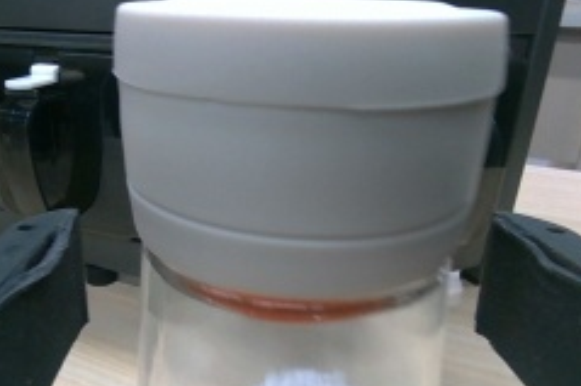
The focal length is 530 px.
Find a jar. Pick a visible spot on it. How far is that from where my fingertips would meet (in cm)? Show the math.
Where the fingertips would meet: pixel (276, 242), depth: about 11.2 cm
Jar: pixel (305, 212), depth: about 6.7 cm
Forward = object depth - fingertip depth = 6.7 - 11.2 = -4.5 cm
Right of the fingertips: about 0.0 cm
Down from the fingertips: about -0.7 cm
Distance = sqrt(forward^2 + right^2 + down^2) = sqrt((-4.5)^2 + 0.0^2 + (-0.7)^2) = 4.6 cm
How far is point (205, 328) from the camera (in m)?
0.08
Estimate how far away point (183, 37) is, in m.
0.06
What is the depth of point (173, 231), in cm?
7.6
